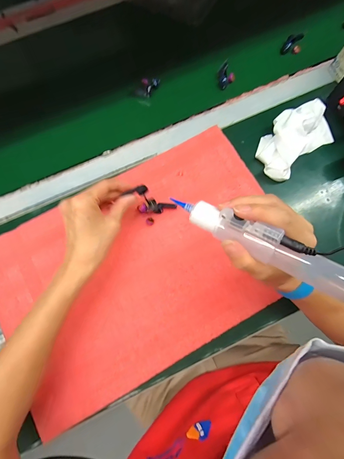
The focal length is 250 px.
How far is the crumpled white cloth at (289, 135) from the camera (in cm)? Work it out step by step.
Endpoints: (257, 159), (324, 104)
Real span ≈ 13.2 cm
Span in pixels = √((324 - 257)² + (159 - 104)²) = 87 px
Depth = focal length × real span / span in pixels = 250 × 13.2 / 87 = 37.9 cm
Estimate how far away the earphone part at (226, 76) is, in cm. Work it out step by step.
Endpoints: (225, 60), (225, 88)
Real span ≈ 4.8 cm
Span in pixels = 88 - 60 = 28 px
Depth = focal length × real span / span in pixels = 250 × 4.8 / 28 = 42.9 cm
